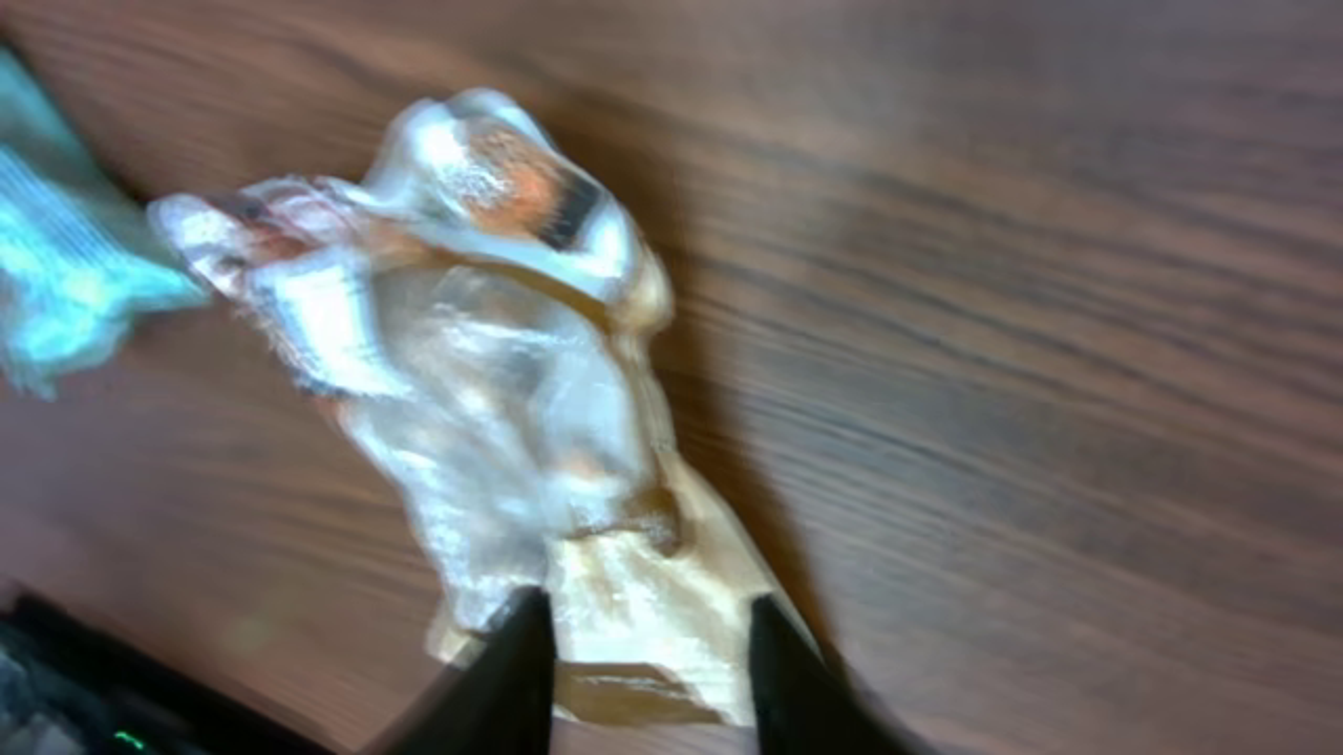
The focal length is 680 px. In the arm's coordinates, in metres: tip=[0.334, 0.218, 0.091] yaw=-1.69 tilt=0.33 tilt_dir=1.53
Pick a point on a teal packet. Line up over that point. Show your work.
Teal packet: pixel (91, 273)
Spot straight below the gripper: (790, 355)
Gap right in the picture ≈ -0.218 m
Gap up in the picture ≈ 0.008 m
Picture right, in the arm's axes = (cos(yaw), sin(yaw)) = (cos(-1.69), sin(-1.69)) = (-0.119, -0.993)
Picture up, in the arm's axes = (-sin(yaw), cos(yaw)) = (0.993, -0.119)
Move = gap right × picture right + gap up × picture up = -0.218 × (-0.119, -0.993) + 0.008 × (0.993, -0.119) = (0.034, 0.216) m
Goal = tip + move = (0.334, 0.218) + (0.034, 0.216) = (0.368, 0.434) m
Distance to move = √(0.034² + 0.216²) = 0.219 m
Lined up already (within 0.02 m)? 0.219 ≥ 0.02, so no
